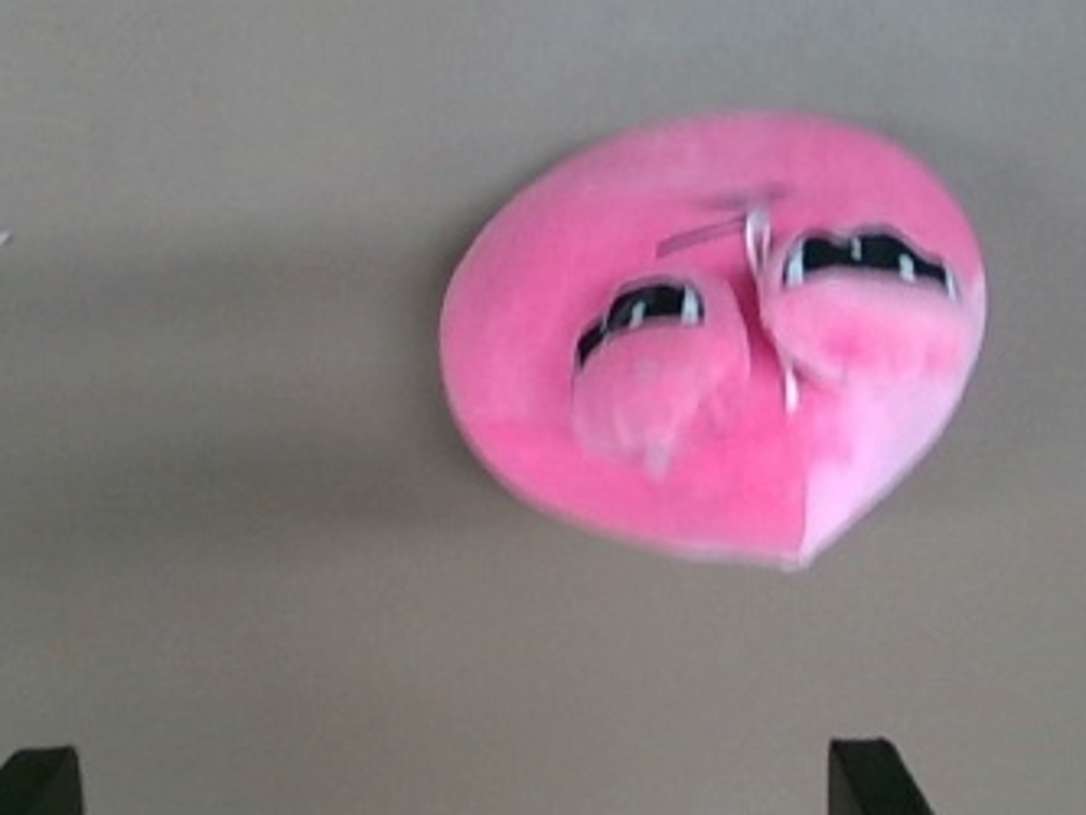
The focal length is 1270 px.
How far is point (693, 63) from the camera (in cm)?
49.6
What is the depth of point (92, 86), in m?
0.504
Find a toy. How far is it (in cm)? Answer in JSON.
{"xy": [712, 334], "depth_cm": 32.7}
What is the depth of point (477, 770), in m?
0.550
